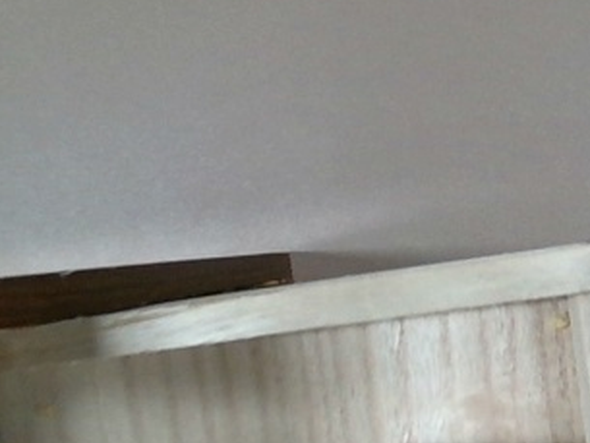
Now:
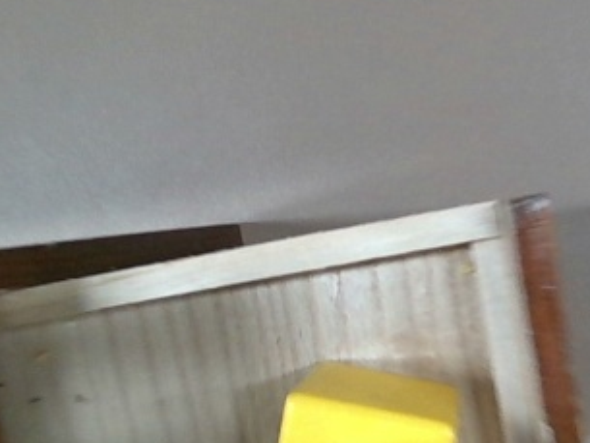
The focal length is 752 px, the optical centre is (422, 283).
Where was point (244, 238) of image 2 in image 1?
[295, 272]
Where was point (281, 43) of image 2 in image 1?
[346, 54]
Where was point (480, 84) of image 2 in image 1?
[569, 106]
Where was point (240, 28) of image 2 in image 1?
[302, 36]
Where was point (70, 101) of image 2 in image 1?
[115, 111]
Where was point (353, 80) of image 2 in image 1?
[424, 97]
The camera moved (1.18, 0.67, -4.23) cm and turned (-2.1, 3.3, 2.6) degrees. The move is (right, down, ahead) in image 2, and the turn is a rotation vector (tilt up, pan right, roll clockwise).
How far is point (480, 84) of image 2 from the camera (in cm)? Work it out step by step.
In image 1: (569, 106)
Lens distortion: small
With the camera's turn undone = (569, 106) rotated by (2.1, -3.3, -2.6) degrees = (517, 73)
Shift in x = 517 - 480 = 37 px
Pixels from centre = 517 - 422 = 95 px
Depth = (focal length * move right - pixels from centre * move ahead) / shift = (752 * 1.18 - 95 * (-4.23)) / 37 = (887.36 - (-401.85)) / 37 = 1289.21 / 37 = 34.8 cm
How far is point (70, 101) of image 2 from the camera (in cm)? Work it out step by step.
In image 1: (115, 111)
Lens distortion: small
With the camera's turn undone = (115, 111) rotated by (2.1, -3.3, -2.6) degrees = (52, 92)
Shift in x = 52 - 70 = -18 px
Pixels from centre = 52 - 422 = -370 px
Depth = (focal length * move right - pixels from centre * move ahead) / shift = (752 * 1.18 - (-370) * (-4.23)) / (-18) = (887.36 - 1565.1) / (-18) = -677.74 / (-18) = 37.7 cm
